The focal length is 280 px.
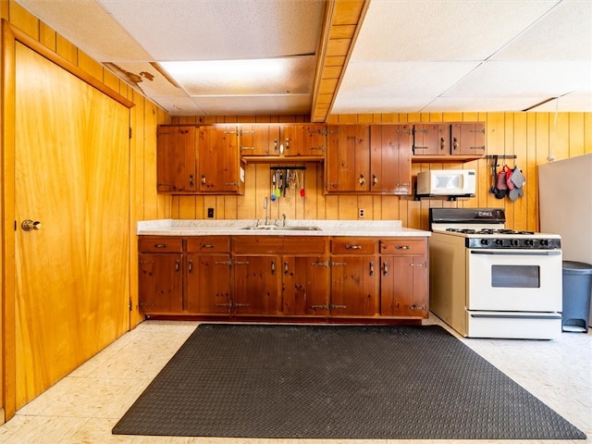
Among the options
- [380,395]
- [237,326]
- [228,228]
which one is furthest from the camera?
[228,228]

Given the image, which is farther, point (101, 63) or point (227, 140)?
point (227, 140)

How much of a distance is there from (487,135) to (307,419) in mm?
3517

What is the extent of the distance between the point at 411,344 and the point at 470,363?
0.44 meters

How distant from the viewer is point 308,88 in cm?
268

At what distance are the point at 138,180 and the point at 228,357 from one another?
186 cm

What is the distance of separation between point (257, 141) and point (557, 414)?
3.06 metres

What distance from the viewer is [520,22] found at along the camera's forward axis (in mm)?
1753

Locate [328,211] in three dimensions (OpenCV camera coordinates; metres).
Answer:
(0.39, -0.13, 3.36)

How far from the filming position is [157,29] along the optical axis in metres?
1.85

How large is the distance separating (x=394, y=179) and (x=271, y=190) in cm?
141

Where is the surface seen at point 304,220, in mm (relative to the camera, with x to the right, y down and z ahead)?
(105, -17, 3348)

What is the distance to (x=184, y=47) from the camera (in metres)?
2.04

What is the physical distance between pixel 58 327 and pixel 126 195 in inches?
46.5

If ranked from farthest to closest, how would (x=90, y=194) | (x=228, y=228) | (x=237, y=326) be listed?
(x=228, y=228)
(x=237, y=326)
(x=90, y=194)

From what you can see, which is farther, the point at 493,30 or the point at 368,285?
the point at 368,285

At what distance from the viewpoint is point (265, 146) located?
3033 millimetres

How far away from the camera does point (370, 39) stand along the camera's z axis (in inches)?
75.9

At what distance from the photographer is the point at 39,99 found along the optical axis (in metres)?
1.71

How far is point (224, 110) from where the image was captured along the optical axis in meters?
3.25

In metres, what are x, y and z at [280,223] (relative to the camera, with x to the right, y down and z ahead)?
(-0.18, 0.02, 3.35)

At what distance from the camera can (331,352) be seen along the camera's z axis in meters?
2.22
